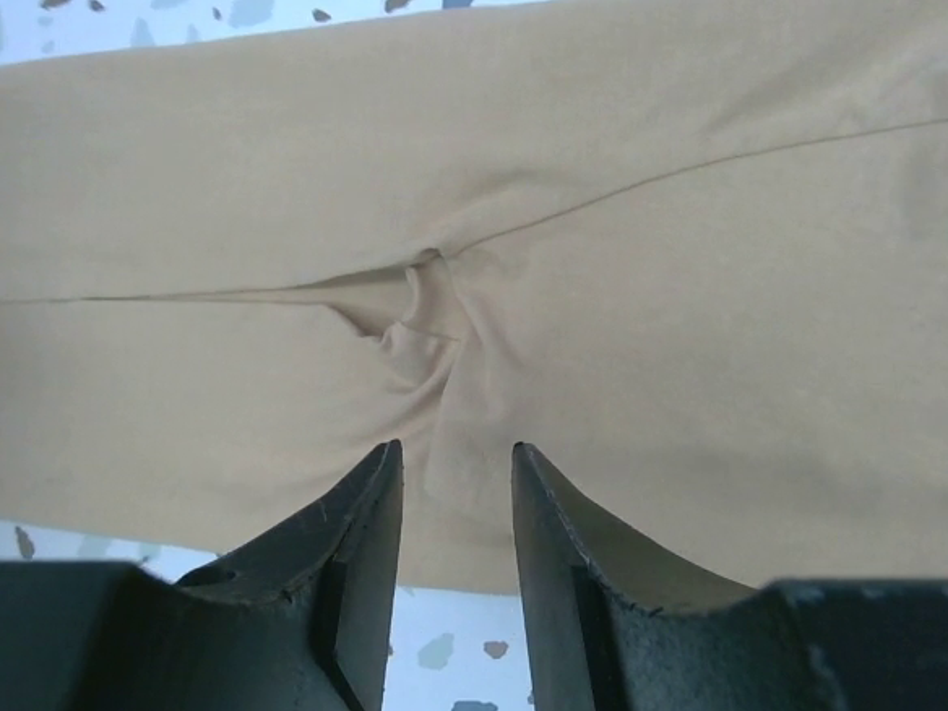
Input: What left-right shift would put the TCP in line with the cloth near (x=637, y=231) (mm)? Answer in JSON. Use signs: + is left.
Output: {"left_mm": -64}
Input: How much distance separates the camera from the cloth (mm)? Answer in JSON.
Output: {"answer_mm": 226}
